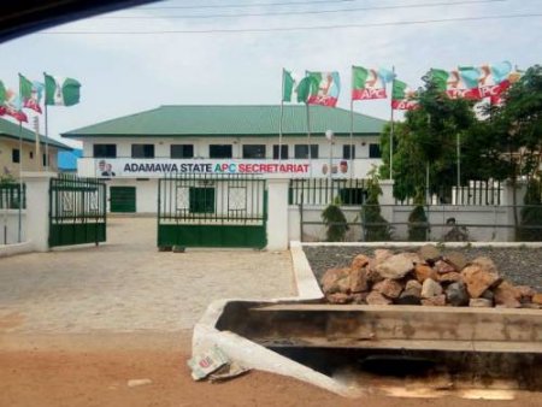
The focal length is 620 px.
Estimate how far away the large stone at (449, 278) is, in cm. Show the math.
Edges: (437, 280), (460, 275)
Physical size: about 35.8 cm
Apparent size = sqrt((460 - 437)^2 + (280 - 275)^2) = 24 px
Distance from the camera = focal length * physical size / apparent size = 620 * 35.8 / 24 = 924.8 cm
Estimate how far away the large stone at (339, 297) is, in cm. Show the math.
Edges: (325, 298), (352, 298)
Physical size: about 40.0 cm
Apparent size = 352 - 325 = 27 px
Distance from the camera = focal length * physical size / apparent size = 620 * 40.0 / 27 = 918.5 cm
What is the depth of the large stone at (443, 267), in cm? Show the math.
Edges: (436, 261), (454, 271)
Physical size: about 34.1 cm
Apparent size = sqrt((454 - 436)^2 + (271 - 261)^2) = 21 px
Distance from the camera = focal length * physical size / apparent size = 620 * 34.1 / 21 = 1006.8 cm
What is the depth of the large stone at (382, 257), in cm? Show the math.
Edges: (373, 253), (393, 253)
Physical size: about 33.1 cm
Apparent size = 393 - 373 = 20 px
Distance from the camera = focal length * physical size / apparent size = 620 * 33.1 / 20 = 1026.1 cm
